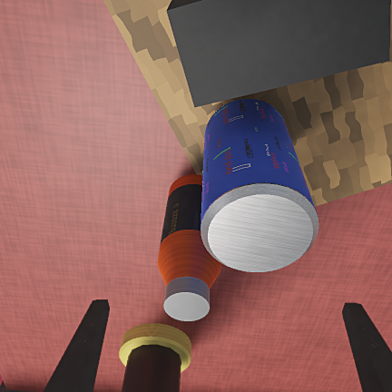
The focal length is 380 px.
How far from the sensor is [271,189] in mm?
194

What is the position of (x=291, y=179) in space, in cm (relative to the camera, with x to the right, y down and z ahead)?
(5.1, -0.9, 20.4)

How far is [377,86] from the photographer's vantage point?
0.281 meters

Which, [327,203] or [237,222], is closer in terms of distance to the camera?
[237,222]

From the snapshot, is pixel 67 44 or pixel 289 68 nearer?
pixel 289 68

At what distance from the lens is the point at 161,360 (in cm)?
44.2

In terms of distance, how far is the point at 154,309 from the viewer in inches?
17.70

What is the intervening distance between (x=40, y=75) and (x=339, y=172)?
255 mm

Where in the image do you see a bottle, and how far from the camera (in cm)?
(186, 253), 26.1 cm

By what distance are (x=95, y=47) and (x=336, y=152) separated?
0.681 ft

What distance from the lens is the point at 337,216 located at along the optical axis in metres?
0.357

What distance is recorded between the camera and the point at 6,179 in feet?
1.135

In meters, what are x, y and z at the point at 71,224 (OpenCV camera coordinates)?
(-0.123, 0.028, 0.376)

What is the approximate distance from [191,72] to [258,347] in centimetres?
39.4

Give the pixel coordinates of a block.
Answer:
(278, 30)

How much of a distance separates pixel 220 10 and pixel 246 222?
0.109m

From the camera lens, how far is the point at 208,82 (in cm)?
21.1

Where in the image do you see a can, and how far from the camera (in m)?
(254, 189), 0.195 m

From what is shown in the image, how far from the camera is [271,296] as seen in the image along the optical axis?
1.408ft
